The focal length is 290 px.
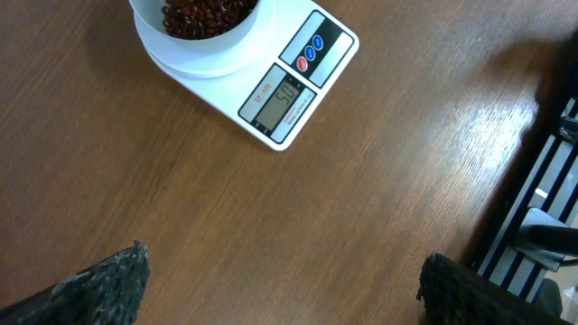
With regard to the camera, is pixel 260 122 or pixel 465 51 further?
pixel 465 51

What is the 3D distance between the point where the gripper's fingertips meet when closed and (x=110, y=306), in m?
0.050

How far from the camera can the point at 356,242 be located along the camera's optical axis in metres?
0.310

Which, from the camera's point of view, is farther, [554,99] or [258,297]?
[554,99]

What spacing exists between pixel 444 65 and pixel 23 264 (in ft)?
1.651

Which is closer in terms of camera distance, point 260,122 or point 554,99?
point 260,122

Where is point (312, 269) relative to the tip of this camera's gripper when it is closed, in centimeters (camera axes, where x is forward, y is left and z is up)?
(21.1, -2.4, -7.7)

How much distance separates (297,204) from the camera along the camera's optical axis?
12.31 inches

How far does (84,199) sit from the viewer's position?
1.020ft

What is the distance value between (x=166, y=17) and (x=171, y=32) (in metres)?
0.016

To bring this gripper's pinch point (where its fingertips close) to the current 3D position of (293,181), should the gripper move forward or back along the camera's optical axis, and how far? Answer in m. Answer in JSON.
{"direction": "forward", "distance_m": 0.220}

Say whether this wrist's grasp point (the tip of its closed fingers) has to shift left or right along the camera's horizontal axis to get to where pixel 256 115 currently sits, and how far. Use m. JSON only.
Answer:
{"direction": "left", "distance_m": 0.033}

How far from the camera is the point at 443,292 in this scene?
87 mm

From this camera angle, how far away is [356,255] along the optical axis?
1.012 feet

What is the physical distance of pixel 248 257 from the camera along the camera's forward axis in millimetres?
307

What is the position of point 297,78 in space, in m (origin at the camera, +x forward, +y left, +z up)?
(0.308, -0.008, 0.089)

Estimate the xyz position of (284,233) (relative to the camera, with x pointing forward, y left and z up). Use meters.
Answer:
(0.310, 0.006, -0.074)

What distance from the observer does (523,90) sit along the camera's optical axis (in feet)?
1.077

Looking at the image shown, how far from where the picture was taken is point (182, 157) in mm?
317

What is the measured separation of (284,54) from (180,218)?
205 millimetres

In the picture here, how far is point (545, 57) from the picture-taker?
332 mm

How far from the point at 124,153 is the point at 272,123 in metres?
0.165

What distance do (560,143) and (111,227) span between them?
18.92 inches

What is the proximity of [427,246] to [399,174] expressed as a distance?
81 millimetres

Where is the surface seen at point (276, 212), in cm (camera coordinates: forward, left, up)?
(31.2, 1.4, -5.2)
